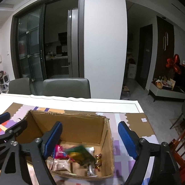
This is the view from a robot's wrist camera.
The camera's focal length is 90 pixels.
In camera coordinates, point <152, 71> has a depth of 197 cm.
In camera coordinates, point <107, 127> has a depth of 19 cm.
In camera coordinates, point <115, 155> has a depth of 24 cm.
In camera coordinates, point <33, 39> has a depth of 112 cm.
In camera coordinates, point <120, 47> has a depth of 107 cm.
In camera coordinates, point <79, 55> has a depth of 116 cm.
